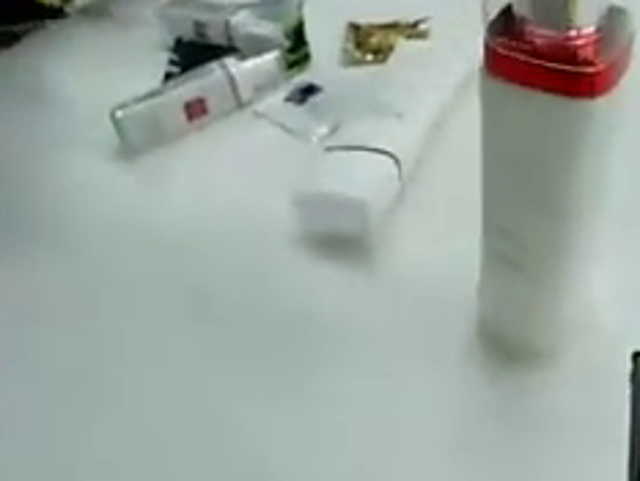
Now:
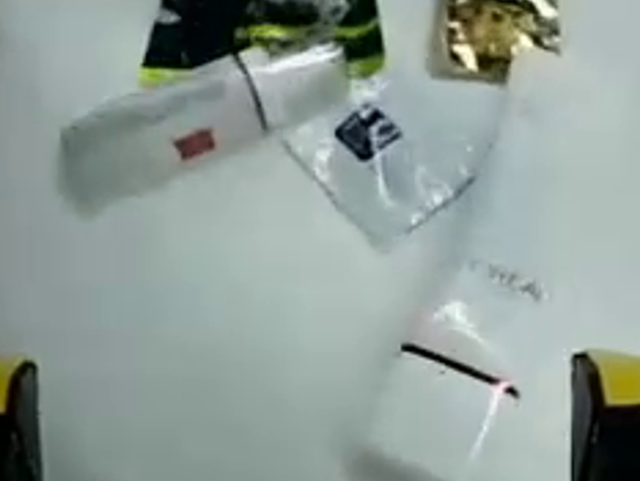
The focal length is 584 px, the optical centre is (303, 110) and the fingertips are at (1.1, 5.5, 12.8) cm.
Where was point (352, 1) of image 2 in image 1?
[291, 41]
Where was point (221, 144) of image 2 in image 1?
[212, 111]
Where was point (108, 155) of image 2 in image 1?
[142, 113]
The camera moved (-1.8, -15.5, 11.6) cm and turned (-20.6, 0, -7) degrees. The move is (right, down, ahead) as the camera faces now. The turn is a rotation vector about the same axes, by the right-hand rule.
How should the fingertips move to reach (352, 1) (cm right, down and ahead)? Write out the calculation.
Match in image 1: (291, 41)
Lens distortion: small
With the camera's turn undone = (291, 41) rotated by (20.6, 0, 7) degrees = (313, -192)
Disparity in y = -192 - 1 = -193 px
Pixels from centre = -192 - 110 = -302 px
Depth = (focal length × move down - pixels from centre × move ahead) / disparity = (584 × (-15.5) - (-302) × 11.6) / (-193) = (-9052 - (-3503.2)) / (-193) = -5548.8 / (-193) = 28.8 cm
Right of the camera ≈ 2.5 cm
Down from the camera ≈ -5.5 cm
Offset = (right, down, depth) - fingertips = (2.5, -5.5, 28.8) - (1.1, 5.5, 12.8) = (1.4, -11.0, 16.0) cm
Would closing now pinch that exact spot? no
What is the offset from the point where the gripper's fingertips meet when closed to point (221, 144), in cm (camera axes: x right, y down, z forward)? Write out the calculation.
Match in image 1: (212, 111)
Lens distortion: small
With the camera's turn undone = (212, 111) rotated by (20.6, 0, 7) degrees = (220, -120)
Disparity in y = -120 - 144 = -264 px
Pixels from centre = -120 - 110 = -230 px
Depth = (focal length × move down - pixels from centre × move ahead) / disparity = (584 × (-15.5) - (-230) × 11.6) / (-264) = (-9052 - (-2668)) / (-264) = -6384 / (-264) = 24.2 cm
Right of the camera = (x - centre x) × depth / focal length = (221 - 303) × 24.2 / 584 = -3.4 cm
Down from the camera = (y - centre y) × depth / focal length = (144 - 110) × 24.2 / 584 = 1.4 cm
Offset = (right, down, depth) - fingertips = (-3.4, 1.4, 24.2) - (1.1, 5.5, 12.8) = (-4.5, -4.1, 11.4) cm
Would closing now pinch that exact spot? no
